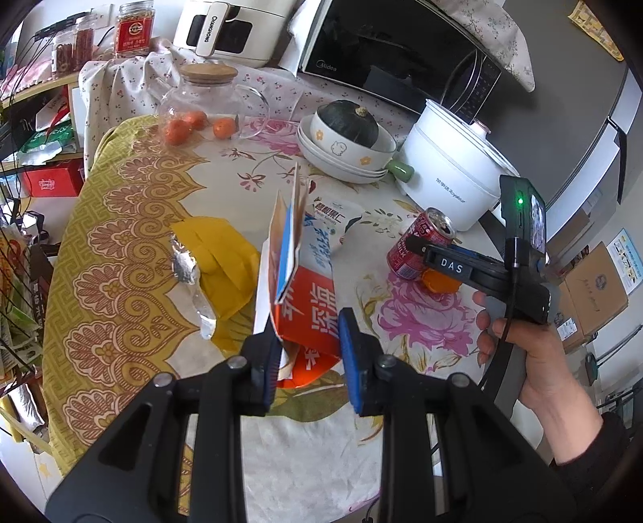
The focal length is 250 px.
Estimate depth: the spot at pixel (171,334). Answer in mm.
Maybe 170 mm.
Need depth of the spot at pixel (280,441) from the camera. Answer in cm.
Close to 14.8 cm.
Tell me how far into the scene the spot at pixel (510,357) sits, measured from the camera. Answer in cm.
Estimated at 14.5 cm.
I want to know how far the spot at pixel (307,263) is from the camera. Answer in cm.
The spot at pixel (307,263) sits about 13.8 cm away.
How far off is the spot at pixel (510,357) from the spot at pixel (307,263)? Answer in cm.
Around 19.2 cm, point to point.
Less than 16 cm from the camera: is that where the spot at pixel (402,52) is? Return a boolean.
False
